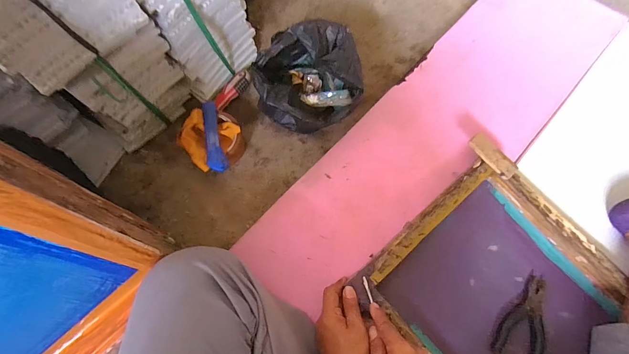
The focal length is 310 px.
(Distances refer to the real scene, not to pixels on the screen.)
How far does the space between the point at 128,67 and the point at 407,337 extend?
0.56 meters

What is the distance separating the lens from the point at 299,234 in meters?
0.54

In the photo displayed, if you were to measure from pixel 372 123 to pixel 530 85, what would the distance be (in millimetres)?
337

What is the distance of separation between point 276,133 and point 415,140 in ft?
0.86

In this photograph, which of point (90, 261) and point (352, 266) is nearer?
point (90, 261)

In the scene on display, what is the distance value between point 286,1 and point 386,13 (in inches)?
8.56

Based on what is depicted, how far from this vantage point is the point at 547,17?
662mm

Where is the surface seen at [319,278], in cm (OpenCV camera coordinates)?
(0.8, 17.1, 52.1)

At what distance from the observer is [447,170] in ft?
1.87

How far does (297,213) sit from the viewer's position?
0.55m

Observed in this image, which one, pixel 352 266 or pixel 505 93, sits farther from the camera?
pixel 505 93

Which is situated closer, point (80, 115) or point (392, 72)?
point (80, 115)

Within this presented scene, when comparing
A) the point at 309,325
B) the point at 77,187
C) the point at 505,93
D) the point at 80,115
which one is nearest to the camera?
the point at 77,187

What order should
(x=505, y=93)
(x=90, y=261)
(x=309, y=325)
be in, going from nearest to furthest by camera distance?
(x=90, y=261) < (x=309, y=325) < (x=505, y=93)

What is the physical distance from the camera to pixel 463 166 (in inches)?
22.40

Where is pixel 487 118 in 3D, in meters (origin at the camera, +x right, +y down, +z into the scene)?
(0.338, -0.114, 0.606)

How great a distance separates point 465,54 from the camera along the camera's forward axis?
25.05 inches

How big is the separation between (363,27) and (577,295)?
627 millimetres

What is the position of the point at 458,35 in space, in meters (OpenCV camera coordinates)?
(0.299, -0.293, 0.642)

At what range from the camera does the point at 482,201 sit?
0.56 metres

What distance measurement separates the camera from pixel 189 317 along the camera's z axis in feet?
1.12

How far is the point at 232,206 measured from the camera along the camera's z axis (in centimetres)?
56.2

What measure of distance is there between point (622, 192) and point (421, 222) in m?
0.38
